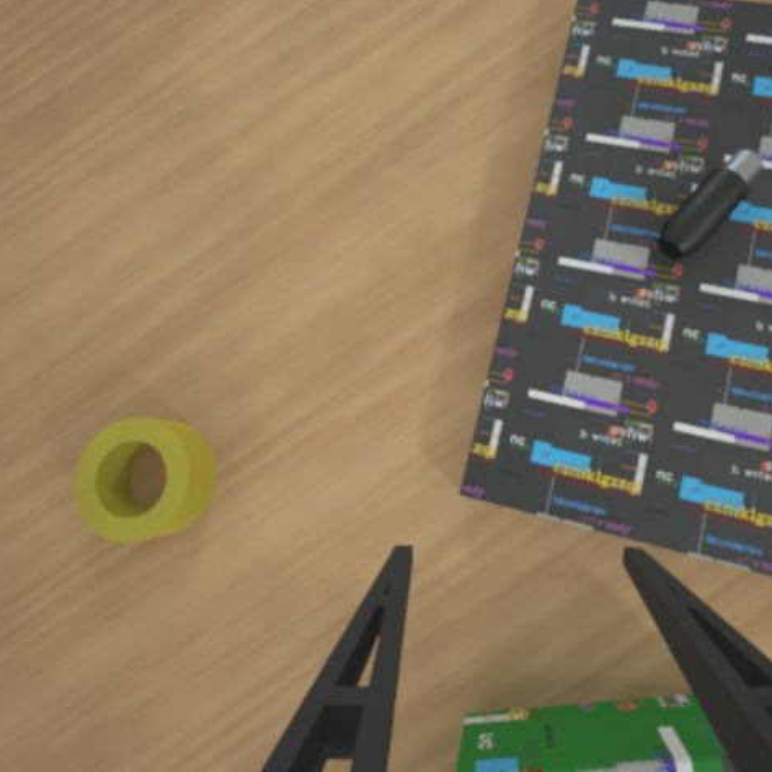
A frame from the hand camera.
> need to line up on the plug, how much each way
Right 8.1 cm / up 9.0 cm.
> How far do I need to slide sideways to line up with the roll of tape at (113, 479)?
Left 16.4 cm.
> How do I get my jaws over to the book? Need all three directions.
Right 10.0 cm / up 4.2 cm / forward 8.6 cm.
> Work out whether, in its camera frame, the gripper shifts up or down to point straight at the surface at (389, 66).
Up.
